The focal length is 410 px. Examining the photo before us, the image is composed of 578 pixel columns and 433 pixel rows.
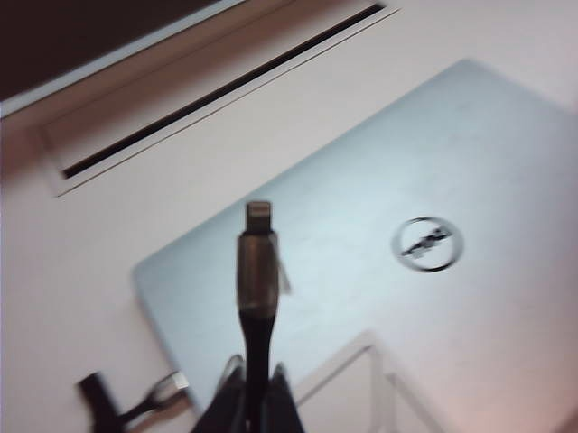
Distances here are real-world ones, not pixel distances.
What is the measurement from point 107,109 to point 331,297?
31.5 cm

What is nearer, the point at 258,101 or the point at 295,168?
the point at 295,168

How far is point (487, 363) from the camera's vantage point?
0.713ft

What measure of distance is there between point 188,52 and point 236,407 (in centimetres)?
45.2

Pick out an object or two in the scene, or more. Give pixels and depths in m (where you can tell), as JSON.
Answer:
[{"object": "charging cable", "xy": [256, 343]}, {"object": "small shiny metal plug", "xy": [259, 212], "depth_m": 0.094}]

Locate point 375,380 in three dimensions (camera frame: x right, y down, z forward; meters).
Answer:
(0.042, 0.086, 0.219)

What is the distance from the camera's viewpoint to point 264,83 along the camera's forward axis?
41.0cm

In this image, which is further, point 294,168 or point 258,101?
point 258,101

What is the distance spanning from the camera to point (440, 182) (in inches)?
11.35

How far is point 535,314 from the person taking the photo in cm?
22.9

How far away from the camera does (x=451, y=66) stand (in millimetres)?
357

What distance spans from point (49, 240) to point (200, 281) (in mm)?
150

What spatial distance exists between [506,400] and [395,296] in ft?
0.246

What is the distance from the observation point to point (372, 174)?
299 millimetres

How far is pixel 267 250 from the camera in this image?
9.1 cm

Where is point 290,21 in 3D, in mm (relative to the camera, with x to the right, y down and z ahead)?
(-7, -224, 468)

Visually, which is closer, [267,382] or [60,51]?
[267,382]

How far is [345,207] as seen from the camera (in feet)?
0.936
